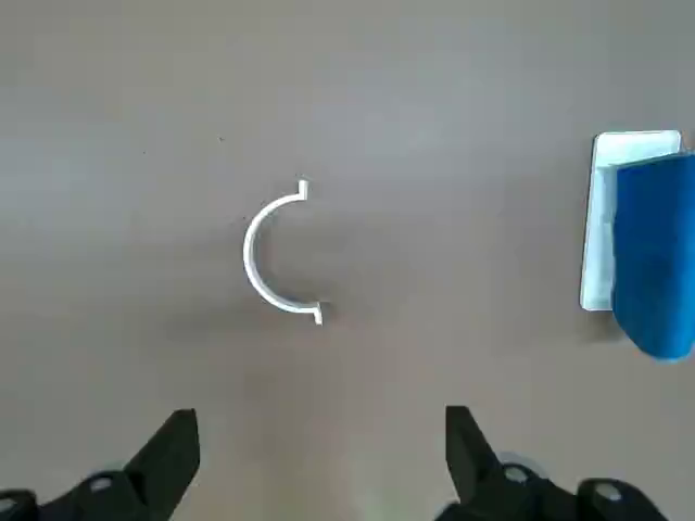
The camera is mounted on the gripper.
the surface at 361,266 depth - 58.0 centimeters
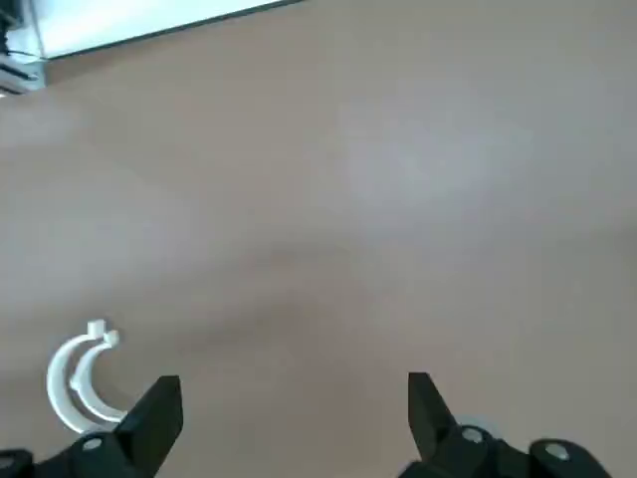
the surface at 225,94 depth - 55.2 centimeters
